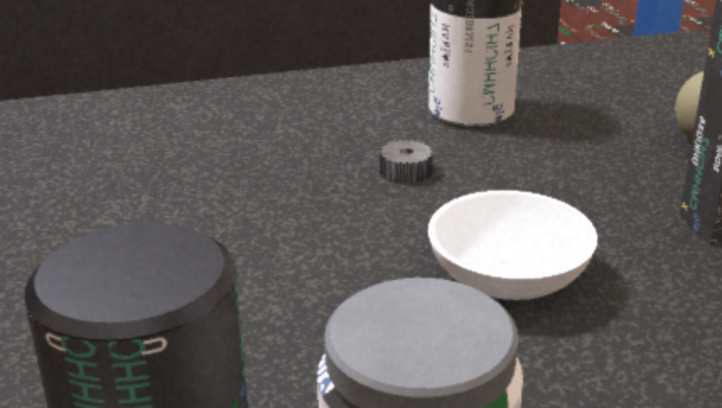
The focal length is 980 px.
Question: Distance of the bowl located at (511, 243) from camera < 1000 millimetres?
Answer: Yes.

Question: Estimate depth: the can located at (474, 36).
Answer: I'd estimate 689 millimetres.

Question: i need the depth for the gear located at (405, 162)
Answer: About 647 millimetres.

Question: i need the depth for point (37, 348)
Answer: It's about 360 millimetres away.

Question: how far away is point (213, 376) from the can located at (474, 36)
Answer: It comes to 395 millimetres.

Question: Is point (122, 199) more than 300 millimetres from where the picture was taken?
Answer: Yes.

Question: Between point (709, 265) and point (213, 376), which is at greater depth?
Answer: It's point (709, 265).

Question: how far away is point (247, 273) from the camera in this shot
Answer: Somewhere near 563 millimetres.

